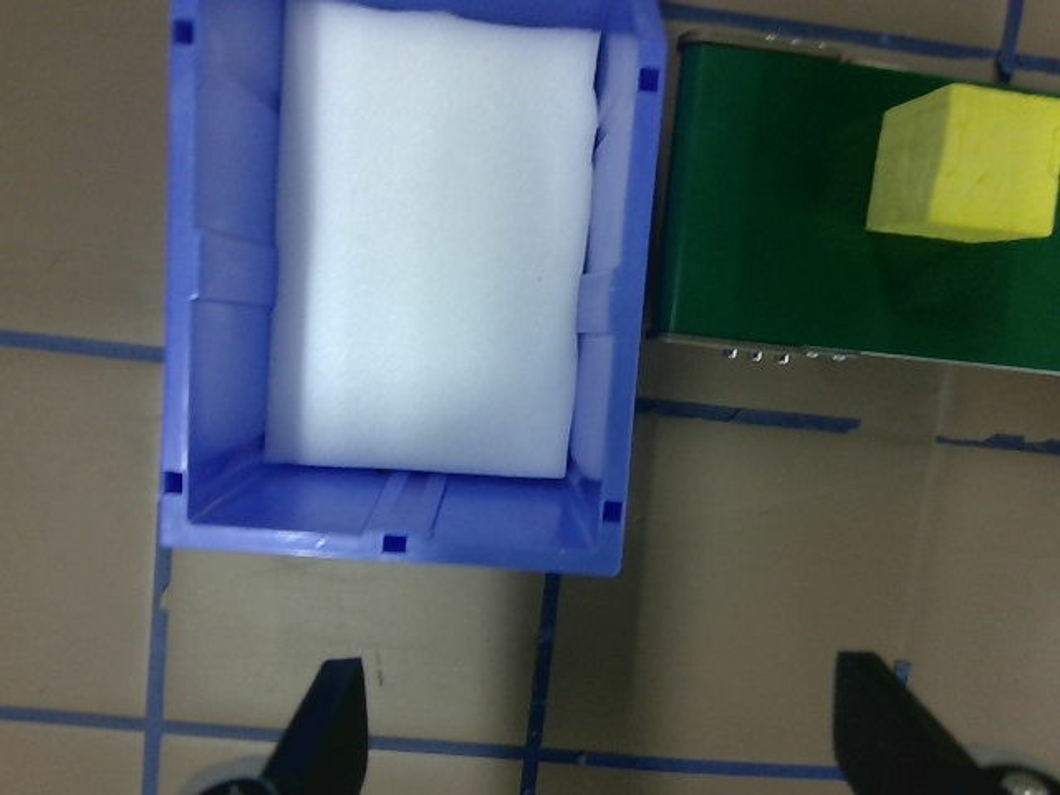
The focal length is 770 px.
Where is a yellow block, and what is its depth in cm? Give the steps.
Pixel: (969, 153)
Endpoints: (958, 241), (976, 86)
Span in the image = √((976 - 958)² + (241 - 86)²) = 156 px
Actual span ≈ 6.8 cm
Distance from the camera = focal length × actual span / span in the image = 770 × 6.8 / 156 = 33.6 cm
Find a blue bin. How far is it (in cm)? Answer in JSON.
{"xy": [226, 501], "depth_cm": 35.9}
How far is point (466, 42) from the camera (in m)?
0.41
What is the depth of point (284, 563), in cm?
46.9
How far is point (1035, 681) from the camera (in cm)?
50.2
